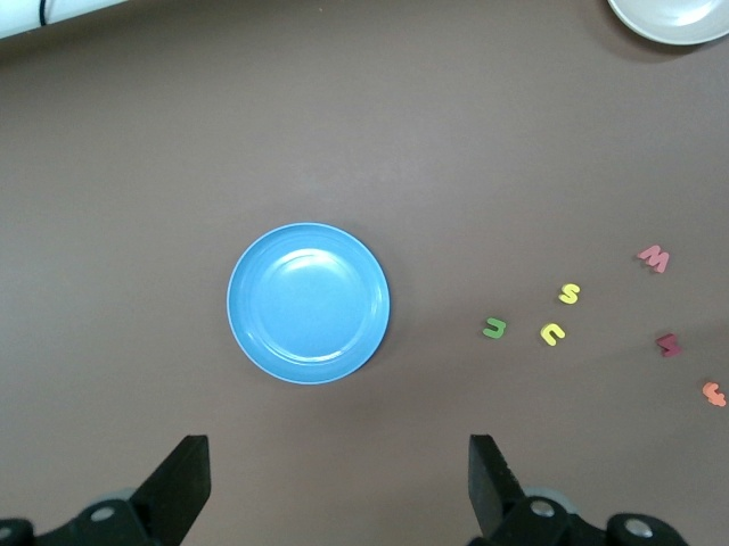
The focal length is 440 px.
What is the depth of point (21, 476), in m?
0.594
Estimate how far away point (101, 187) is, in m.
0.558
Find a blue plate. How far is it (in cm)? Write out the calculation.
Pixel: (309, 304)
Endpoints: (227, 303), (391, 303)
Span in pixels = 391 − 227 = 164 px
True span ≈ 20.0 cm
Distance = focal length × true span ÷ span in pixels = 440 × 20.0 ÷ 164 = 53.7 cm
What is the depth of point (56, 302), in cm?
57.3
